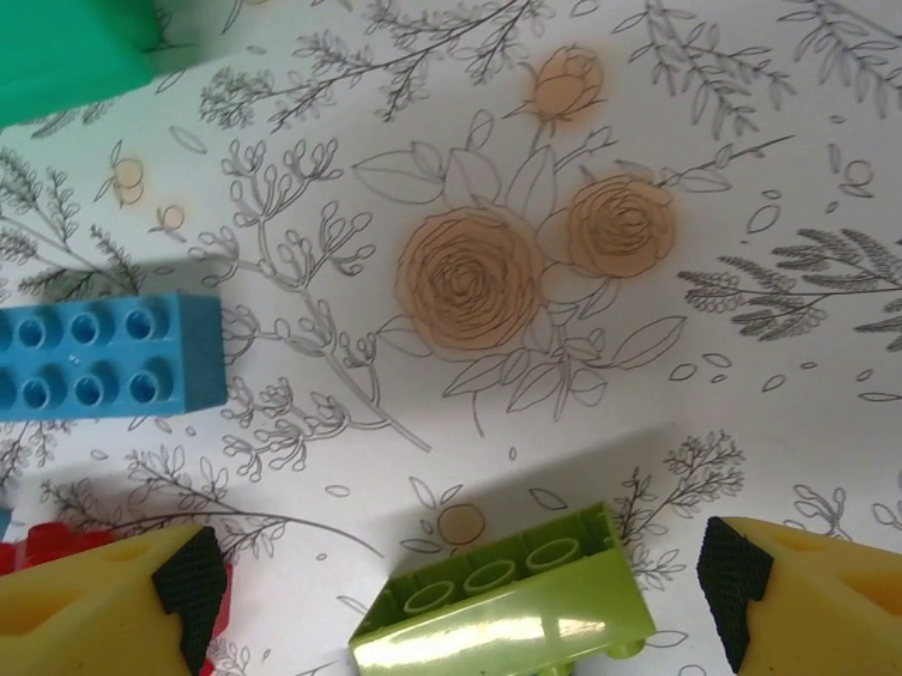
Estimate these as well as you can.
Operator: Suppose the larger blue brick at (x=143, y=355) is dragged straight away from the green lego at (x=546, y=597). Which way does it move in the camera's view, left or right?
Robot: left
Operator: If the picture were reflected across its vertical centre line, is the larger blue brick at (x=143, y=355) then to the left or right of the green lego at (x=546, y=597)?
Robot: right
